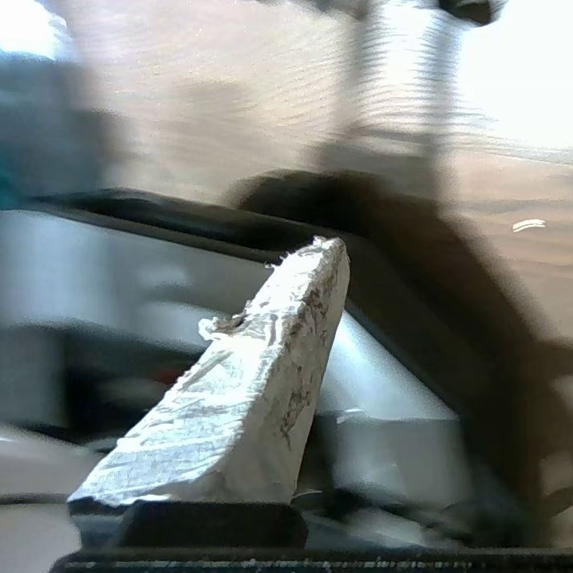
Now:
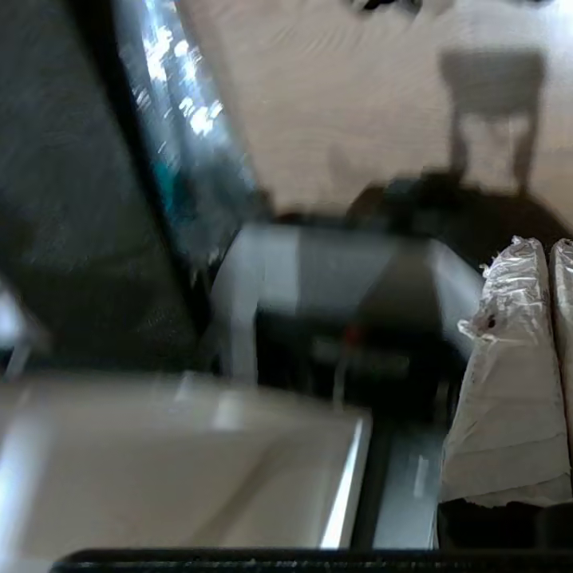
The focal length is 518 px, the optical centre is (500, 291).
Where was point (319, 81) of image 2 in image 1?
[203, 76]
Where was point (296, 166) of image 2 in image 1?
[166, 172]
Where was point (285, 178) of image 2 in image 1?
[151, 184]
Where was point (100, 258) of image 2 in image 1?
out of view
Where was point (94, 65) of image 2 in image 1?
out of view
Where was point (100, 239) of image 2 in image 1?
out of view
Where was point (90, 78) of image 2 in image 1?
out of view
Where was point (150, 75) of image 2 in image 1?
out of view
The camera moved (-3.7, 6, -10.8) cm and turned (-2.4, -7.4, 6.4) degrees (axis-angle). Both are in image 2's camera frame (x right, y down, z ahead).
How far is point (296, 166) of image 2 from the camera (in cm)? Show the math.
Same point in image 1: (166, 172)
Lens distortion: small
Corrected for the turn = (166, 172) rotated by (2.4, 7.4, -6.4) degrees = (240, 191)
Shift in x = 240 - 296 = -56 px
Pixels from centre = 240 - 500 = -260 px
Depth = (focal length * move right - pixels from centre * move ahead) / shift = (518 * (-3.7) - (-260) * (-10.8)) / (-56) = (-1916.6 - 2808) / (-56) = -4724.6 / (-56) = 84.4 cm
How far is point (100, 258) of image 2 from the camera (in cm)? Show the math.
Same point in image 1: out of view, so can't triangulate
Estimated depth ~ 76.3 cm
